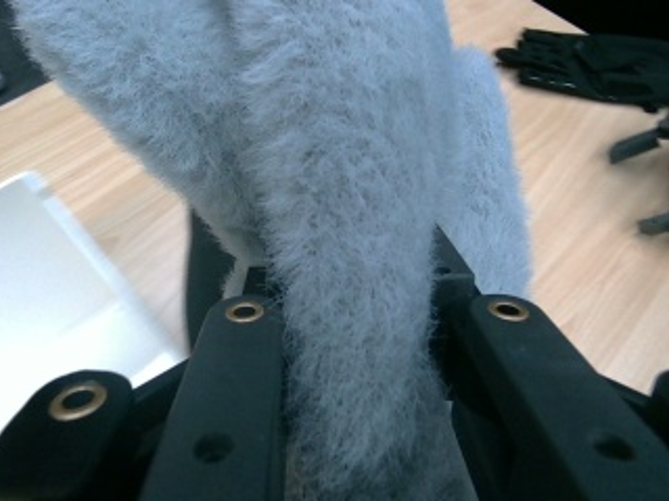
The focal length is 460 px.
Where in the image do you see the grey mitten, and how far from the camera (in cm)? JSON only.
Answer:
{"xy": [348, 209], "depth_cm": 8.1}

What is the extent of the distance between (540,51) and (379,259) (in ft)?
1.658

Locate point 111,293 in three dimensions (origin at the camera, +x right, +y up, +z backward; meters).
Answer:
(-0.151, -0.029, -0.302)

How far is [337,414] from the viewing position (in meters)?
0.078

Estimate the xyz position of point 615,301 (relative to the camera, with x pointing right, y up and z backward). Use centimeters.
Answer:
(22.9, -4.2, -37.5)

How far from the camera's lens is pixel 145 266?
34.2 centimetres

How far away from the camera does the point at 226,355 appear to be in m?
0.066

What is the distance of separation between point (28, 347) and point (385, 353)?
28.7cm

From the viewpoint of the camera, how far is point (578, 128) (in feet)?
1.533

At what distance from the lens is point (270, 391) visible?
5.9 cm

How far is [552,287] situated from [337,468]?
0.346 m

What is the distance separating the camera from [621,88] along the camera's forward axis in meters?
0.485

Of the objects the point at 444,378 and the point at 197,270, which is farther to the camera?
the point at 197,270

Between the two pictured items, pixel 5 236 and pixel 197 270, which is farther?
pixel 197 270

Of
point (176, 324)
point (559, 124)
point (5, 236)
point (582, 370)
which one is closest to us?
point (582, 370)

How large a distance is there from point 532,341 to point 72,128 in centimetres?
43.7

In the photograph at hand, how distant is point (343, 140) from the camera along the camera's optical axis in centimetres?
8.0

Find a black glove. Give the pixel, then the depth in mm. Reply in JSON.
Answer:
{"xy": [609, 65], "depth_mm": 497}

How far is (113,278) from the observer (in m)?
0.193
